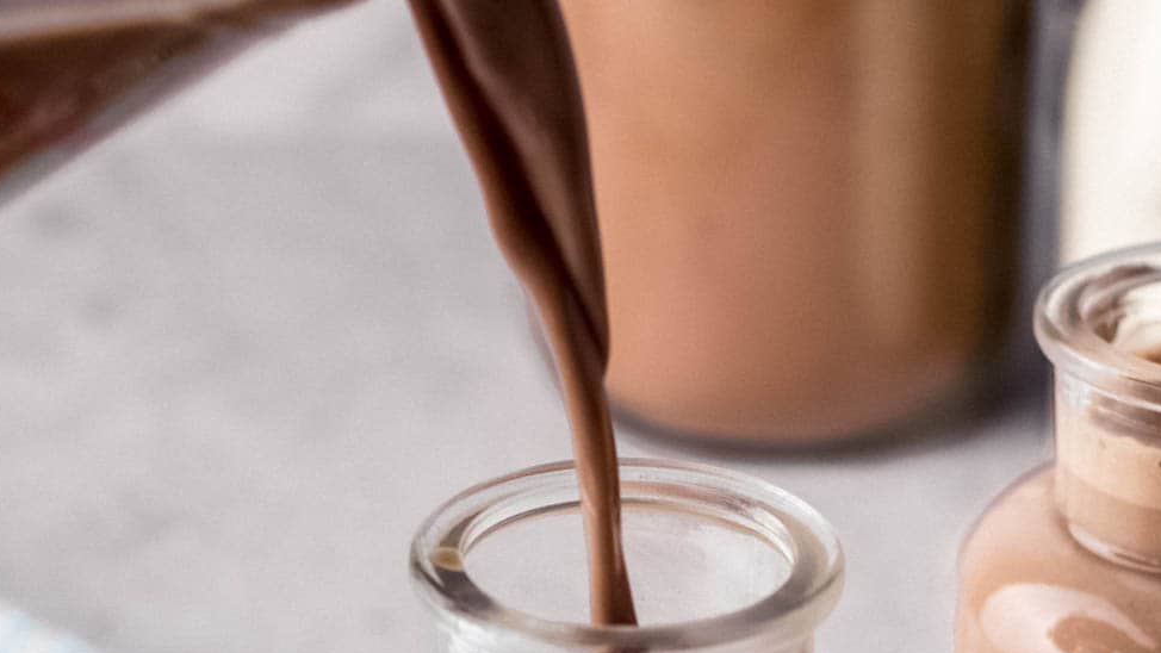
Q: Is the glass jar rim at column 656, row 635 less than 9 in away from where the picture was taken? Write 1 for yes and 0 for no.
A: 0
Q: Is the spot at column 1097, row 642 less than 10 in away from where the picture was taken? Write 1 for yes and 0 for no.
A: 0
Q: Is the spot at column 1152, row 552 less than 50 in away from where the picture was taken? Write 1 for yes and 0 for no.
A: 1
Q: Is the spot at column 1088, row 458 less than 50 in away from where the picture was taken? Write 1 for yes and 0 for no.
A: 1
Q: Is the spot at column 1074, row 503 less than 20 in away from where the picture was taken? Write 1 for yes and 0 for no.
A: 0
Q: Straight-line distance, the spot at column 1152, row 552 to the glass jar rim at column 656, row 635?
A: 101 mm.
